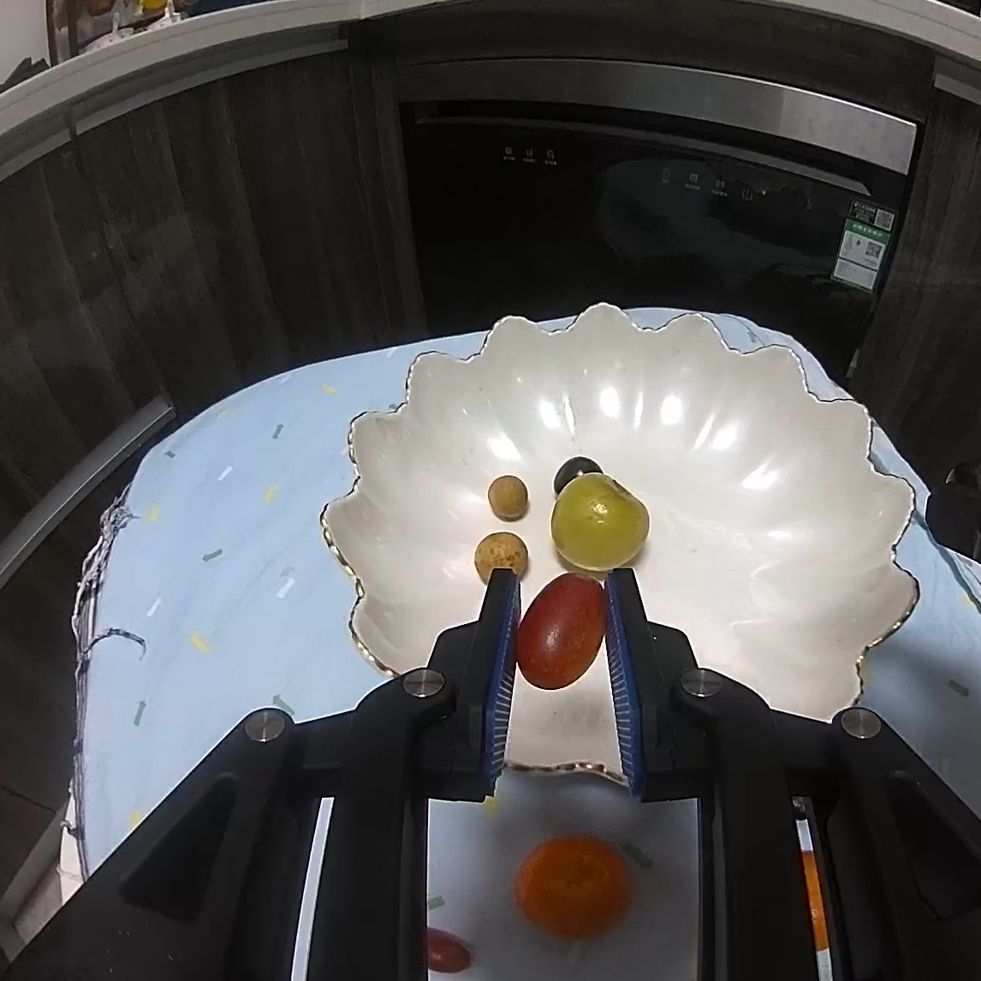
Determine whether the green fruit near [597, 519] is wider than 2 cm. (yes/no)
Yes.
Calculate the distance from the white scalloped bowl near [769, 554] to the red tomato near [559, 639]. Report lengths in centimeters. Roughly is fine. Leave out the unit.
20
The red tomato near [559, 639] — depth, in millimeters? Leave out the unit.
107
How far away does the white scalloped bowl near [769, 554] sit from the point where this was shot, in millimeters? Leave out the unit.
270
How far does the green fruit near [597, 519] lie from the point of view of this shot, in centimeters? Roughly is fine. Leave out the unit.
24
